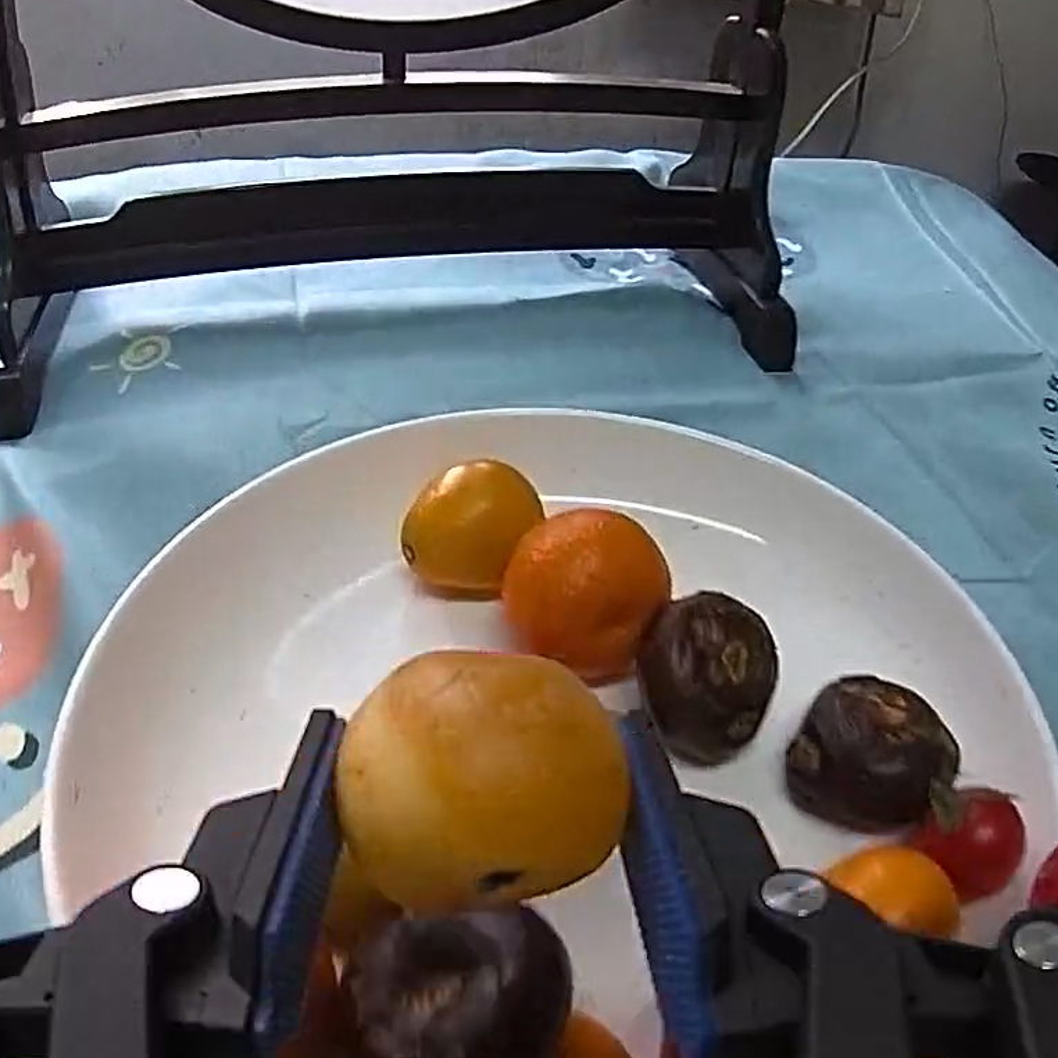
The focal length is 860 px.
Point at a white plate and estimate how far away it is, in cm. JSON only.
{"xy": [279, 606], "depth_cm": 24.0}
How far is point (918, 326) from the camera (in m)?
0.40
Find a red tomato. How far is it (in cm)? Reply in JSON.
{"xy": [973, 844], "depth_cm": 16.5}
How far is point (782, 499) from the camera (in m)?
0.27
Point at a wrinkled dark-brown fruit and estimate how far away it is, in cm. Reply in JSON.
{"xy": [711, 657], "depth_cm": 20.4}
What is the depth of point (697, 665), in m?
0.20
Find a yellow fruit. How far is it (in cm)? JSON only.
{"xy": [479, 769], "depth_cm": 9.7}
